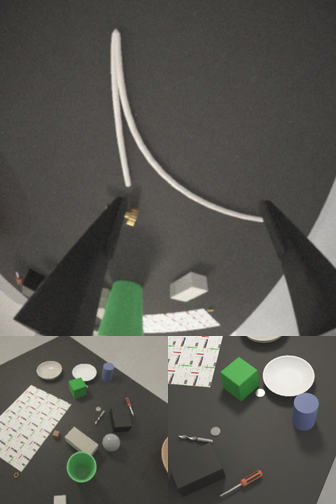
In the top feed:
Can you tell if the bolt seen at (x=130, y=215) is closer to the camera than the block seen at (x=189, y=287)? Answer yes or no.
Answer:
Yes.
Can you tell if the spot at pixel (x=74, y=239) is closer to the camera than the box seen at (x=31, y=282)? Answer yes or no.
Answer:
Yes.
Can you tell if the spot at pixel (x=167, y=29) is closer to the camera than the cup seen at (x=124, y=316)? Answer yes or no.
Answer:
Yes.
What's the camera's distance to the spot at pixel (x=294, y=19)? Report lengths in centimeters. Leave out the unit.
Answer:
10.3
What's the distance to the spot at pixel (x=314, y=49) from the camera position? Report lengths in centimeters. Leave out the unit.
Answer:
11.3
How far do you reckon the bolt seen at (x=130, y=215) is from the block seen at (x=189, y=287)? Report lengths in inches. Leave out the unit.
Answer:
6.2
